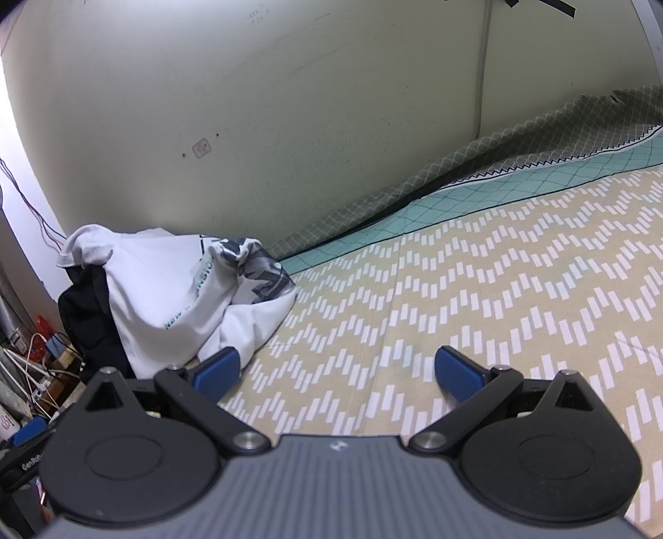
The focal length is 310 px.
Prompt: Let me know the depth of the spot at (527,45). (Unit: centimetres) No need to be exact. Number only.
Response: 31

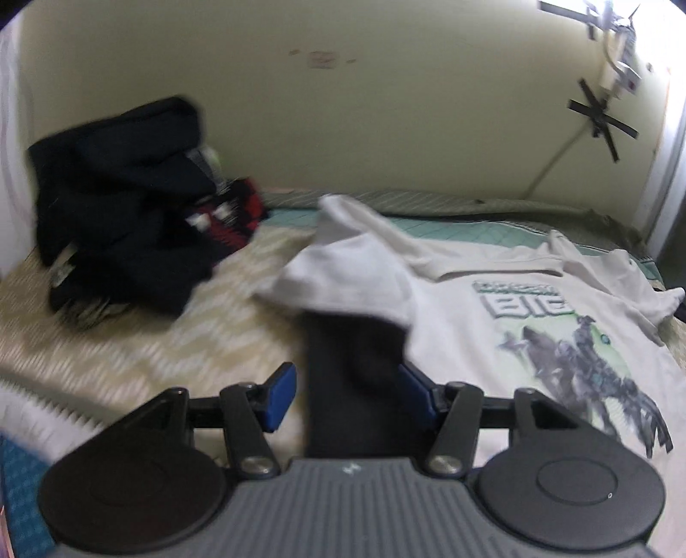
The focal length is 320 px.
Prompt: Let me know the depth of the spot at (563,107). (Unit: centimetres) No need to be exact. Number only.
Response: 38

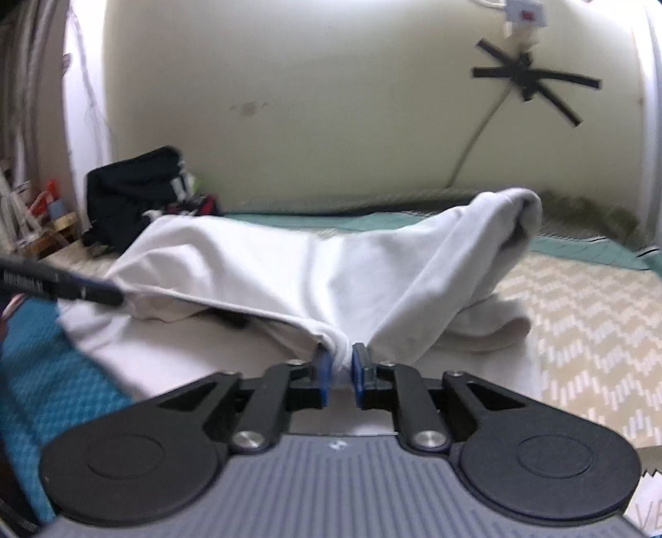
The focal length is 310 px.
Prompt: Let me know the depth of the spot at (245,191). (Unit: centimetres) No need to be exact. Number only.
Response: 61

